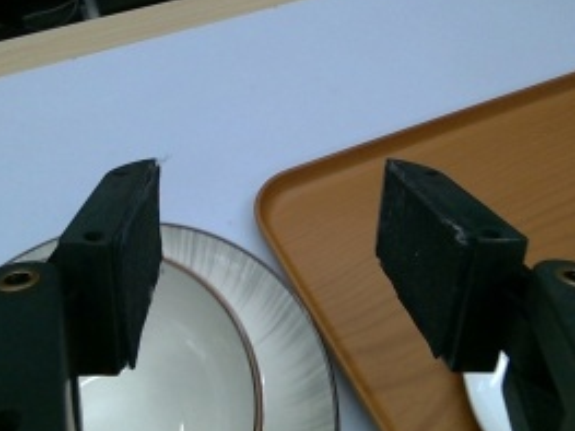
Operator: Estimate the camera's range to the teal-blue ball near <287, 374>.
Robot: I don't see the teal-blue ball anywhere in the frame.
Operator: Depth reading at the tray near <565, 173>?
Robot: Depth: 0.315 m.
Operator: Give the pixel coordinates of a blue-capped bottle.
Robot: I can't find the blue-capped bottle in this picture.
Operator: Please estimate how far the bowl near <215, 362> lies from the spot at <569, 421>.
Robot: Just about 0.137 m.
